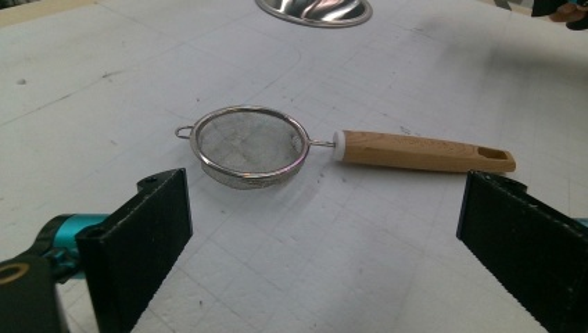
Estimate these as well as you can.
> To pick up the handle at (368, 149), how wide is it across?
0.020 m.
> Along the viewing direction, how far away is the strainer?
0.196 m.
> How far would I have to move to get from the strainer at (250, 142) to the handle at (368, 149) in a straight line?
0.075 m.
